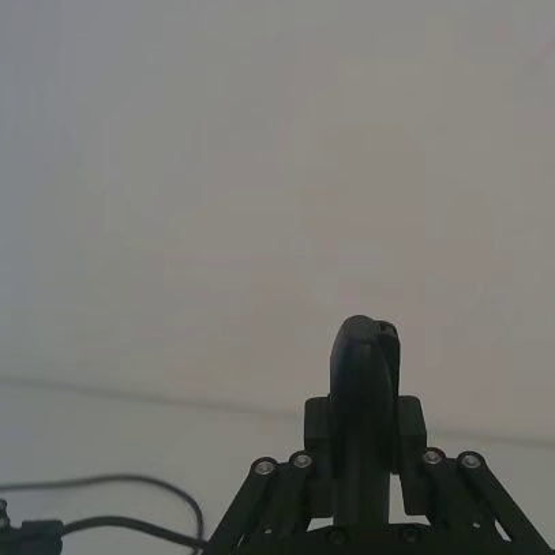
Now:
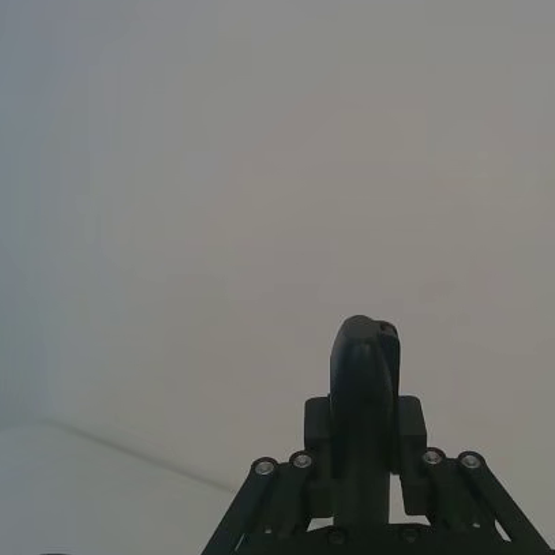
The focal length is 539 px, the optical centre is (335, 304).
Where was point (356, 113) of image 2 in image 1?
out of view
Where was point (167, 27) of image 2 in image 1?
out of view
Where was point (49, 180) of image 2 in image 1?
out of view
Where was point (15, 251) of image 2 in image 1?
out of view
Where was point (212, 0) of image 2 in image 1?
out of view
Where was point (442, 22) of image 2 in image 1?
out of view
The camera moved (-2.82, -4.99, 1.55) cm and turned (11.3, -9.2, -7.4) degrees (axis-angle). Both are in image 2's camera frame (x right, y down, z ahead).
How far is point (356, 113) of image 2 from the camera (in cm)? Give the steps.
Same point in image 1: out of view, so can't triangulate
Depth ≈ 51.6 cm
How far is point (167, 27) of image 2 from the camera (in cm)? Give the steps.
Same point in image 1: out of view, so can't triangulate
Depth ≈ 59.8 cm
